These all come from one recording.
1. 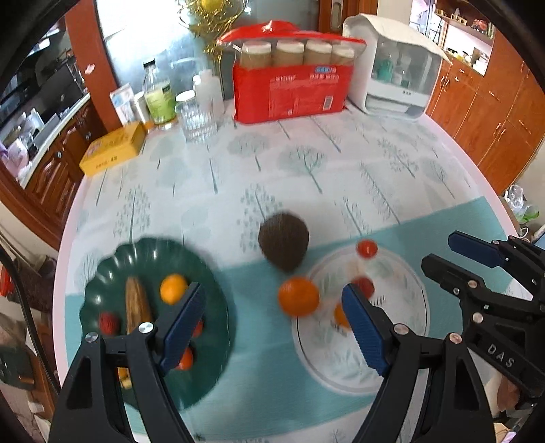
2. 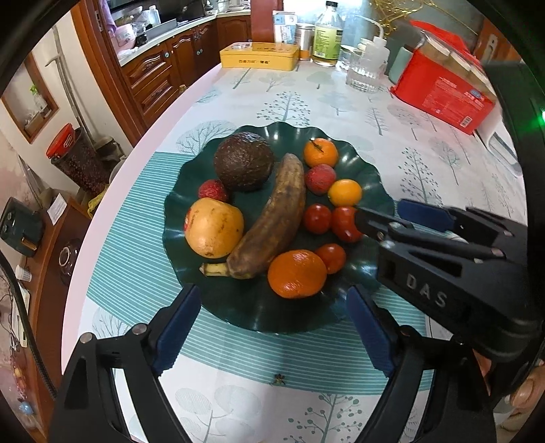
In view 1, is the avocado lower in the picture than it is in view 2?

yes

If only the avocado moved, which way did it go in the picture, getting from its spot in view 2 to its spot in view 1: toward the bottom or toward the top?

toward the bottom

